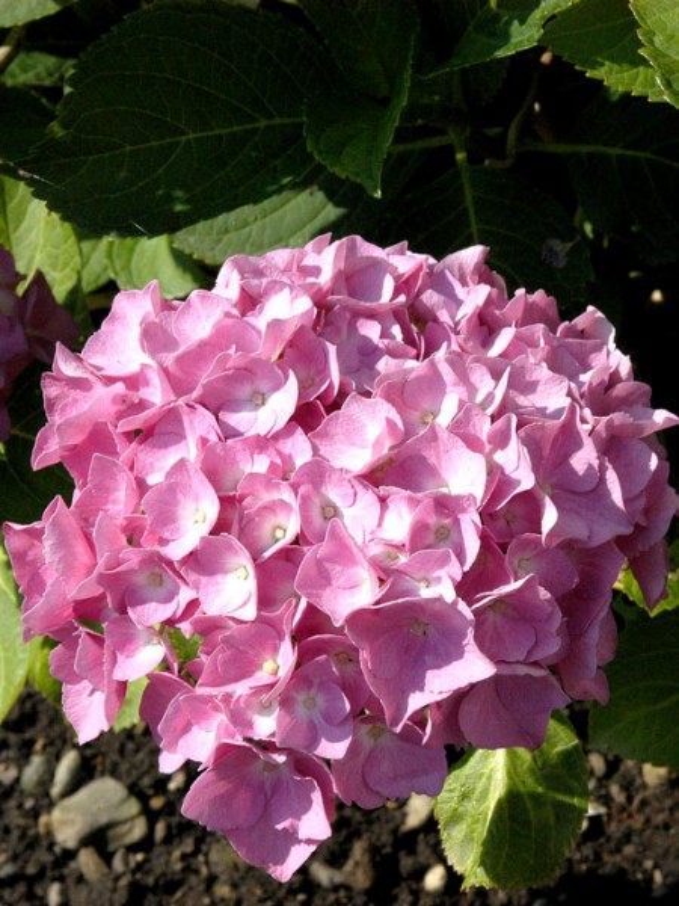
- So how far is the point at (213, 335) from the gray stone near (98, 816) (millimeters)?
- 277 millimeters
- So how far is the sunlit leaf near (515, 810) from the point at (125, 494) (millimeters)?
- 153 millimeters
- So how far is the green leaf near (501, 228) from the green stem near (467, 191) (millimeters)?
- 14 millimeters
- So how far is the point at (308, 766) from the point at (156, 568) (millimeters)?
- 52 millimeters
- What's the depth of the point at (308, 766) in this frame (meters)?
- 0.410 meters
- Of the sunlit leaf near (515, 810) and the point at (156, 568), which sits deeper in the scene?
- The sunlit leaf near (515, 810)
